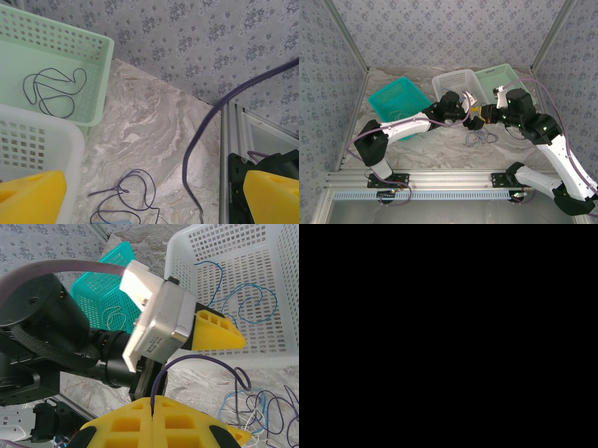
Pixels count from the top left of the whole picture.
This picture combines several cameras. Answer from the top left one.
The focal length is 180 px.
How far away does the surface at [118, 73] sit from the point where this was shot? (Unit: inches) 19 in
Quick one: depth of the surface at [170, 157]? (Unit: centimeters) 37 cm
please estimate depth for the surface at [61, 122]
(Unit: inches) 9 in
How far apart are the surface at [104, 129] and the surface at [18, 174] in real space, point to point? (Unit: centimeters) 15 cm
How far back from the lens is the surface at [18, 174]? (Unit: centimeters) 25 cm
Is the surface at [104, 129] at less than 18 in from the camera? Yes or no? yes
